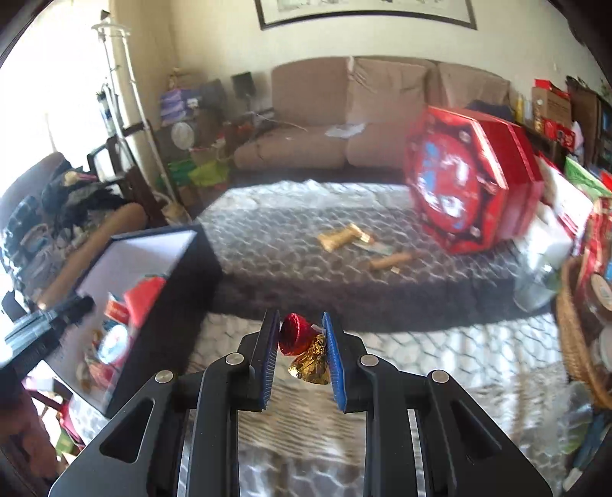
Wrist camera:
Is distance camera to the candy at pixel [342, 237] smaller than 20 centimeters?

No

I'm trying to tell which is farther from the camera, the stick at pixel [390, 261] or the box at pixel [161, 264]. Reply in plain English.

My answer is the box.

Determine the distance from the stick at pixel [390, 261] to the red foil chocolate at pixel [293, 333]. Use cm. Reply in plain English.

They're about 32.3 centimeters apart.

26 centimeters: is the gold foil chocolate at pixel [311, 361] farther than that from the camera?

No

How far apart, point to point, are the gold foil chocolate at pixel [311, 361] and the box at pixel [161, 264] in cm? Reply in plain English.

Somewhere around 46.8 centimeters.

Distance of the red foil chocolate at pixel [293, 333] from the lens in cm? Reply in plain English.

I'd estimate 11.0 centimeters.

